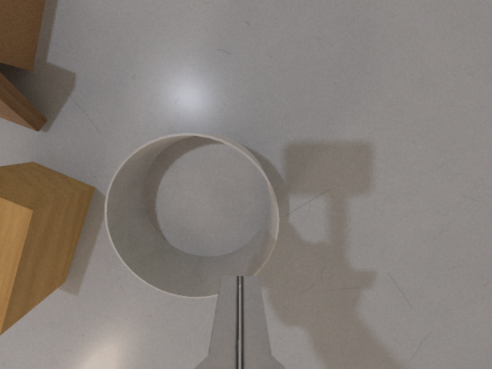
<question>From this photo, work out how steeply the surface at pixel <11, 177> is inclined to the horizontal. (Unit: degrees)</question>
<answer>90</answer>
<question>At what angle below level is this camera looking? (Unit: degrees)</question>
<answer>77</answer>
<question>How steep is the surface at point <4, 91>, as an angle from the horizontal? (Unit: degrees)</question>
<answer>90</answer>
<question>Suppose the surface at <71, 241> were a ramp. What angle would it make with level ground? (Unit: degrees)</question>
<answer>90</answer>
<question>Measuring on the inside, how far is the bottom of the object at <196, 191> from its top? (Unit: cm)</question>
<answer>5</answer>
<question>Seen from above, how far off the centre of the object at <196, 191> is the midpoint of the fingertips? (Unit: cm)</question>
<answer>3</answer>
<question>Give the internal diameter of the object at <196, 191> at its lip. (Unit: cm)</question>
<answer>11</answer>
